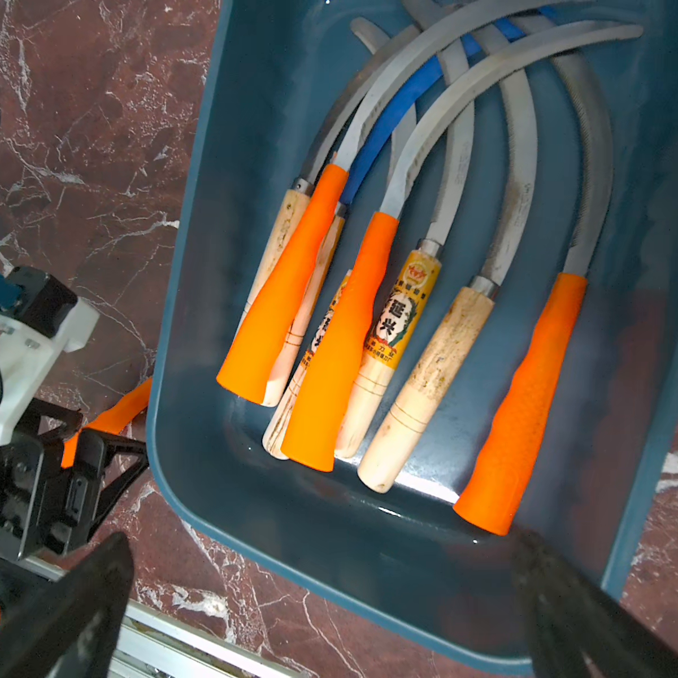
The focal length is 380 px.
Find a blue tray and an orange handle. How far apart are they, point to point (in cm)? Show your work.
Blue tray: at (387, 554), depth ≈ 22.6 cm
Orange handle: at (489, 502), depth ≈ 22.0 cm
Gap in the image plane ≈ 6.5 cm
Depth gap = 22.6 − 22.0 = 0.6 cm
Total distance = √(gap in the image plane² + depth gap²) = √(6.5² + 0.6²) = 6.5 cm
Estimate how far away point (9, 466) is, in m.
0.21
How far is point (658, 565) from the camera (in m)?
0.21
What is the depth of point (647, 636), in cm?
6.4
